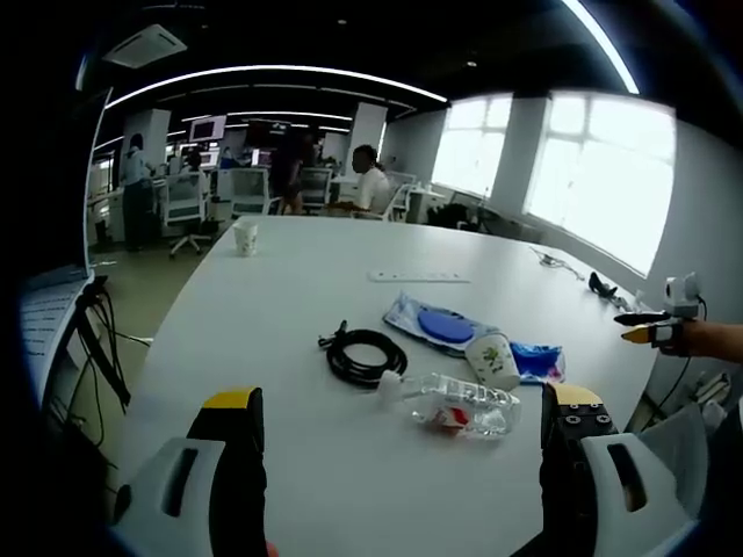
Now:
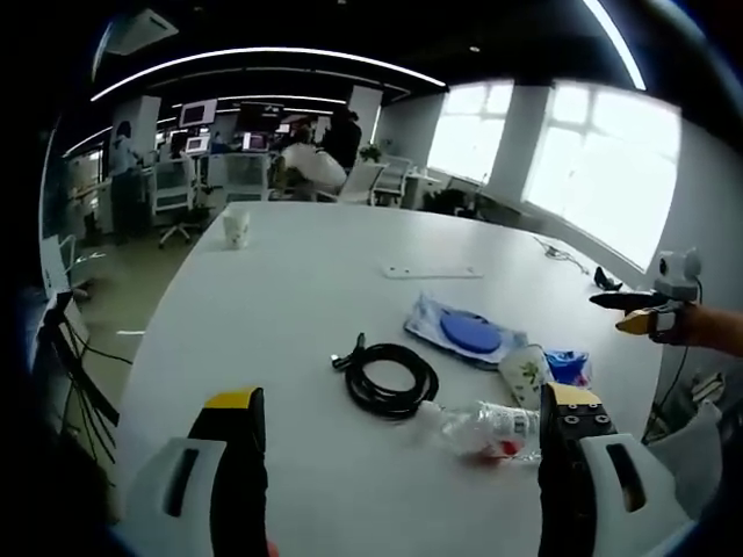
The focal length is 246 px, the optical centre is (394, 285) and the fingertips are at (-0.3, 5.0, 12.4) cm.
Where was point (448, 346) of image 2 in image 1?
[421, 335]
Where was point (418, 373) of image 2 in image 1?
[391, 354]
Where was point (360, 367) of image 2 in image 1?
[341, 348]
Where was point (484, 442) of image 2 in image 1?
[437, 409]
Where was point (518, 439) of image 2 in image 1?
[468, 408]
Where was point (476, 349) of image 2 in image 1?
[448, 339]
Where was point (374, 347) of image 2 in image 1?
[353, 332]
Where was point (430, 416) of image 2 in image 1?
[391, 384]
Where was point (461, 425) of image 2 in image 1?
[419, 393]
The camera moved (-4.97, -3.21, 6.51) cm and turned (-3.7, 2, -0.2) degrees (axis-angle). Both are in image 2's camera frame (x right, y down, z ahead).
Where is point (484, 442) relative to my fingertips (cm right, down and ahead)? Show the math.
Match in image 1: (437, 409)
Lens distortion: too large to triangulate
Estimated depth ~ 19.3 cm
Right of the camera ~ 8.8 cm
Down from the camera ~ 15.4 cm
From the fingertips = (right, down, depth) - fingertips = (8.8, 15.4, 19.3) - (-0.3, 5.0, 12.4) = (9.1, 10.4, 6.9) cm
Between the fingers? no
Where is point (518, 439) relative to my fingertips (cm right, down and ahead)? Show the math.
Match in image 1: (468, 408)
Lens distortion: too large to triangulate
Estimated depth ~ 18.5 cm
Right of the camera ~ 12.2 cm
Down from the camera ~ 15.2 cm
From the fingertips = (right, down, depth) - fingertips = (12.2, 15.2, 18.5) - (-0.3, 5.0, 12.4) = (12.5, 10.2, 6.1) cm
Between the fingers? no
